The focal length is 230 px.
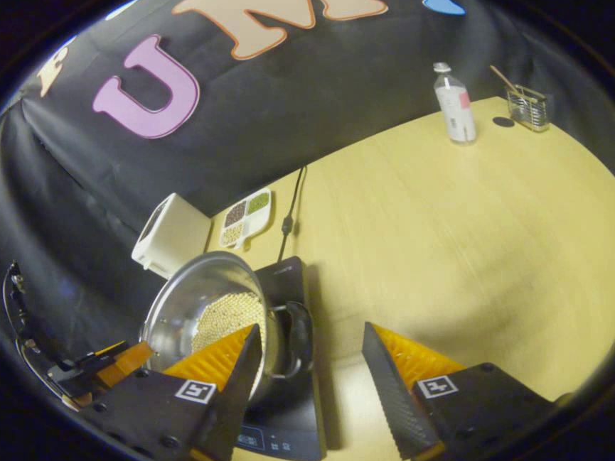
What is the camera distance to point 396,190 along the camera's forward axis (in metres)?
0.37

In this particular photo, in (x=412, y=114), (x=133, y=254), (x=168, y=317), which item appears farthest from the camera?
(x=412, y=114)

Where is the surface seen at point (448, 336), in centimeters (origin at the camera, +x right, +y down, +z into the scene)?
(15.9, 13.3, 19.4)

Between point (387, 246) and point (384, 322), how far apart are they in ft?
0.41

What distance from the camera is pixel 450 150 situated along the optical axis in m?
0.36

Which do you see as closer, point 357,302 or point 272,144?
point 357,302

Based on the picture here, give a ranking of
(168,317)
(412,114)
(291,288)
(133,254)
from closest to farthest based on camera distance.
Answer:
(291,288) → (168,317) → (133,254) → (412,114)

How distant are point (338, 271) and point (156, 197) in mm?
568

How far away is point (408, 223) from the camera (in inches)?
12.57

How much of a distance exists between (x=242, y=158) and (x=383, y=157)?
0.33 metres

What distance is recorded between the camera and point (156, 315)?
299 millimetres

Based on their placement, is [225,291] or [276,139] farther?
[276,139]

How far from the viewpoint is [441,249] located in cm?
26.6

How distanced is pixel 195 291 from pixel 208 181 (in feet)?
1.16

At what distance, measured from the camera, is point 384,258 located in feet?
1.01

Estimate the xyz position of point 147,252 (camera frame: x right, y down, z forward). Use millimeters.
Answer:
(-339, 50, 397)

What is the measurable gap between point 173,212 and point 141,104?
32.2cm

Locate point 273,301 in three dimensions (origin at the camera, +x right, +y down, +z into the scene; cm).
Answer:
(-4.4, 10.3, 27.6)

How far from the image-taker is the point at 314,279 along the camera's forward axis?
13.63 inches

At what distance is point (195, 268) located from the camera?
0.31 m

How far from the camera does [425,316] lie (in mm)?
225

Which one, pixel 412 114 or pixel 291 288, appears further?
pixel 412 114

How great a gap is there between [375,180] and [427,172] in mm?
101
